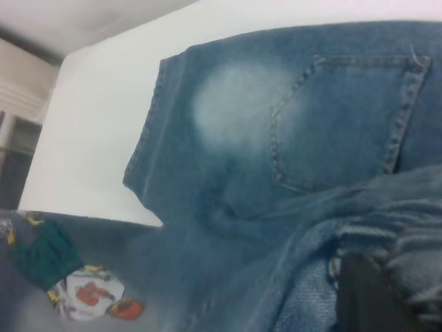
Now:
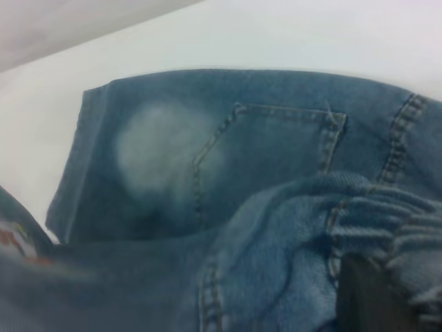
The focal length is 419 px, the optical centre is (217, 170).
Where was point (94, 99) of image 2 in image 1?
[171, 67]
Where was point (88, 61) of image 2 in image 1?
[165, 34]
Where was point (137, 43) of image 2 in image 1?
[213, 14]
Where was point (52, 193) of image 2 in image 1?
[128, 155]
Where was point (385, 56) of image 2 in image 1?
out of view
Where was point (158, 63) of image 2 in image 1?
[234, 31]
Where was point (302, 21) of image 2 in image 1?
out of view
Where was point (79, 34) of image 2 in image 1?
[154, 12]
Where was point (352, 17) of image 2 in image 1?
out of view
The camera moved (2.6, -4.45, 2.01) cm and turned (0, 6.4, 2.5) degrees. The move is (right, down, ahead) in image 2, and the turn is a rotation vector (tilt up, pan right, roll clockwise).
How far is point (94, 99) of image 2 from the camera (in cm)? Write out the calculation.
Same point in image 1: (171, 67)
Lens distortion: small
With the camera's turn undone = (171, 67) rotated by (0, -6.4, -2.5) degrees = (118, 68)
Disparity in y = 68 - 99 = -31 px
Pixels from centre = 68 - 170 = -102 px
Depth = (focal length * move down - pixels from centre * move ahead) / disparity = (419 * (-4.45) - (-102) * 2.01) / (-31) = (-1864.55 - (-205.02)) / (-31) = -1659.53 / (-31) = 53.5 cm
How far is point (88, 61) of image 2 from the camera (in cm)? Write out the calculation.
Same point in image 1: (165, 34)
Lens distortion: small
With the camera's turn undone = (165, 34) rotated by (0, -6.4, -2.5) degrees = (111, 35)
Disparity in y = 35 - 61 = -26 px
Pixels from centre = 35 - 170 = -135 px
Depth = (focal length * move down - pixels from centre * move ahead) / disparity = (419 * (-4.45) - (-135) * 2.01) / (-26) = (-1864.55 - (-271.35)) / (-26) = -1593.2 / (-26) = 61.3 cm
